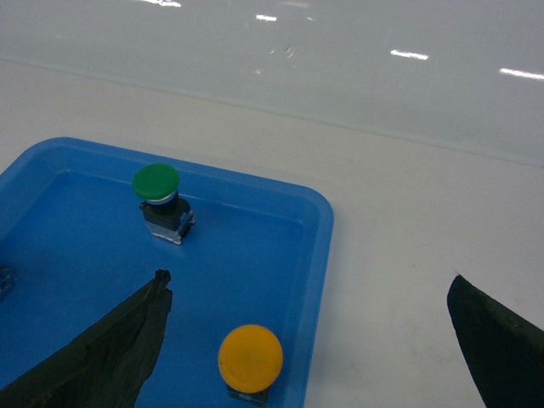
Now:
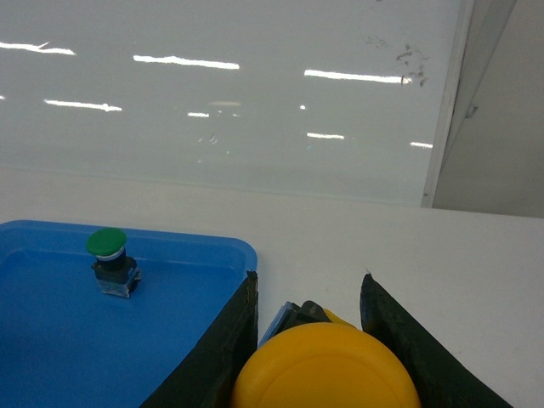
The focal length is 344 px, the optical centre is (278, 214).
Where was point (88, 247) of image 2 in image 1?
[135, 187]
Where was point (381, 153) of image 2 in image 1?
[509, 88]
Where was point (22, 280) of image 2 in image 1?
[69, 207]
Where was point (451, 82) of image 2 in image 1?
out of view
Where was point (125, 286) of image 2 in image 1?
[176, 232]
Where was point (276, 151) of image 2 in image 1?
[366, 75]
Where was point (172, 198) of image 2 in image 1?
[233, 123]
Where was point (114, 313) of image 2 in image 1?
[164, 261]
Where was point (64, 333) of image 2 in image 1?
[110, 277]
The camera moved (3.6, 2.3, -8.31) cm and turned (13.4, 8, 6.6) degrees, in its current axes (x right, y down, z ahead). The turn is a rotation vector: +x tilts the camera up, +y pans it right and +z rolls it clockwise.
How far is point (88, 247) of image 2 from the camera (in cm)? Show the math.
In image 1: (135, 187)
Lens distortion: small
With the camera's turn undone = (135, 187) rotated by (-13.4, -8, -6.6) degrees = (74, 290)
Disparity in y = 290 - 247 = 43 px
Pixels from centre = 290 - 214 = 76 px
Depth = (focal length × move down - pixels from centre × move ahead) / disparity = (344 × 2.3 - 76 × (-8.31)) / 43 = (791.2 - (-631.56)) / 43 = 1422.76 / 43 = 33.1 cm
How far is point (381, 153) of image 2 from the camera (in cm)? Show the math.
In image 1: (509, 88)
Lens distortion: small
With the camera's turn undone = (509, 88) rotated by (-13.4, -8, -6.6) degrees = (425, 160)
Disparity in x = 425 - 381 = 44 px
Pixels from centre = 425 - 278 = 147 px
Depth = (focal length × move right - pixels from centre × move ahead) / disparity = (344 × 3.6 - 147 × (-8.31)) / 44 = (1238.4 - (-1221.57)) / 44 = 2459.97 / 44 = 55.9 cm
